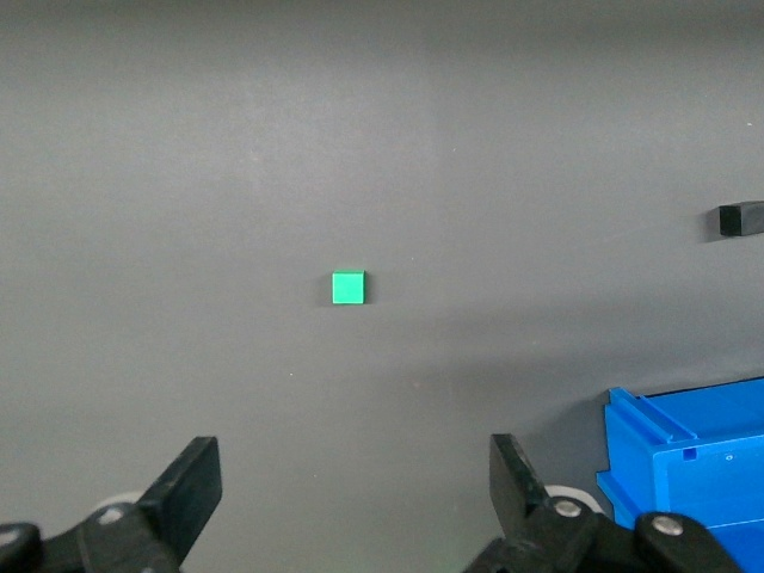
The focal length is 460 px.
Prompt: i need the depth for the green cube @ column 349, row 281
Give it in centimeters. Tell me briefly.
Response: The green cube @ column 349, row 281 appears at a camera distance of 53.3 cm.

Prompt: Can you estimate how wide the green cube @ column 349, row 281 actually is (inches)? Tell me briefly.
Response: The green cube @ column 349, row 281 is approximately 1.4 in in width.

